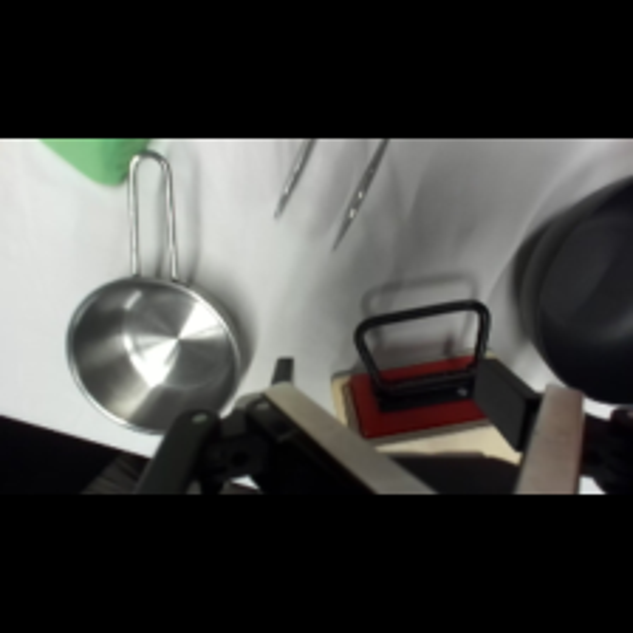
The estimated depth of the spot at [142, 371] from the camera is 12.4 in.
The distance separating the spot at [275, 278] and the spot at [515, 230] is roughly 8.1 in.
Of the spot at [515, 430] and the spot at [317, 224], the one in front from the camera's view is the spot at [515, 430].
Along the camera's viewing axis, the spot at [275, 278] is 11.6 in out.
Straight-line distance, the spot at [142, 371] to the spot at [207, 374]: 2.3 in.
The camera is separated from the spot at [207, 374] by 12.6 in.
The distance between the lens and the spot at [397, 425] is 10.3 in.
